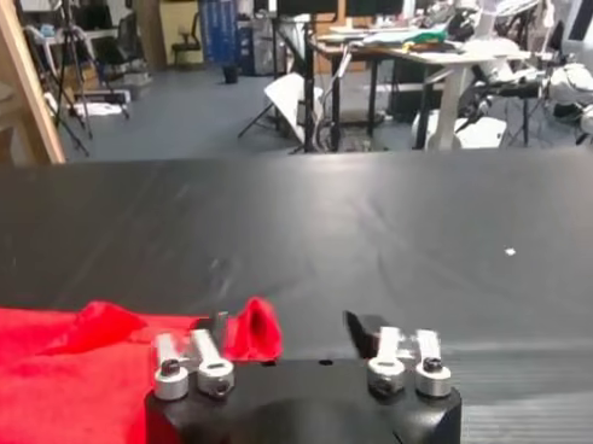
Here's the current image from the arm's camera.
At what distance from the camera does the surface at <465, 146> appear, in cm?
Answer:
approx. 253.9cm
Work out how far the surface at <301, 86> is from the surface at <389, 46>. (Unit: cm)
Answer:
approx. 174.1cm
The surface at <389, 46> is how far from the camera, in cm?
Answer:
approx. 163.5cm
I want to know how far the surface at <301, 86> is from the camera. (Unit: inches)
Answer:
approx. 129.6in
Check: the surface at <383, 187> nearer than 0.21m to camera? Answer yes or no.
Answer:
no
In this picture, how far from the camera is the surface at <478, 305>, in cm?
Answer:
approx. 28.3cm
